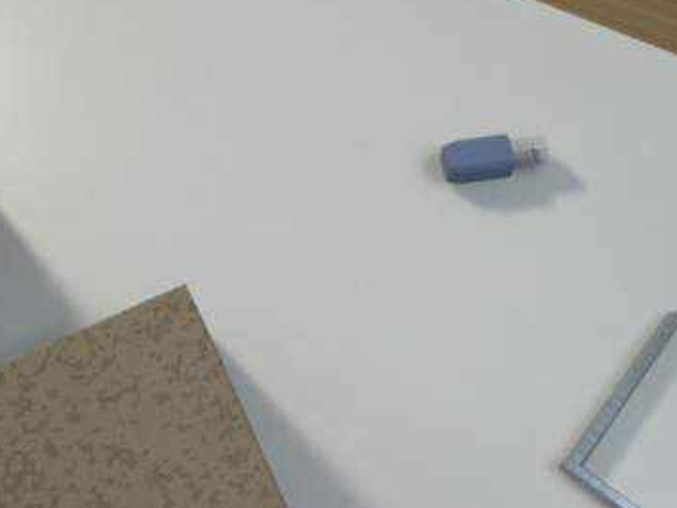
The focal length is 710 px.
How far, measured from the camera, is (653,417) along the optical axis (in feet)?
0.87

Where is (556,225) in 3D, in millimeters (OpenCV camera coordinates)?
(90, -11, 304)

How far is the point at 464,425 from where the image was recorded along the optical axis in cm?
26.5

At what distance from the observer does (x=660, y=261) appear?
0.29m

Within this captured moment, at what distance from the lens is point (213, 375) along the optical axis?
0.23m

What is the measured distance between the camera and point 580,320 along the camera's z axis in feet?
0.93

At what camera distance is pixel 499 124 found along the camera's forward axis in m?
0.33

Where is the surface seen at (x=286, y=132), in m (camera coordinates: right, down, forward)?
(-0.024, -0.055, 0.329)

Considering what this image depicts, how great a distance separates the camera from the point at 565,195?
31.1 cm

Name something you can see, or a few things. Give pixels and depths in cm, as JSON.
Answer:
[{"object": "plug", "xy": [491, 156], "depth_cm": 30.6}, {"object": "hex key", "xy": [611, 413], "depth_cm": 26.1}]

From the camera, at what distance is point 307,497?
25.3 cm
